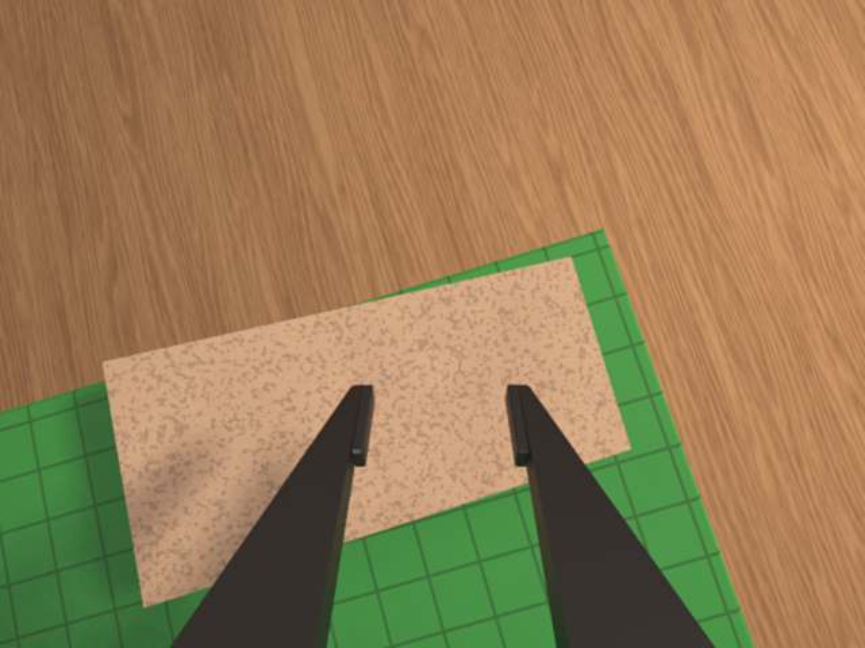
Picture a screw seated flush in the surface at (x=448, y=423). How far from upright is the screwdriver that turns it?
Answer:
12 deg
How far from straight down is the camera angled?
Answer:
7 deg
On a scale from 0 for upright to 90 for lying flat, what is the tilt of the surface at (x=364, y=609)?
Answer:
90 deg
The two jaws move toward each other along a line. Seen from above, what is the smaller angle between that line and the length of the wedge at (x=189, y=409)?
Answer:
15 deg
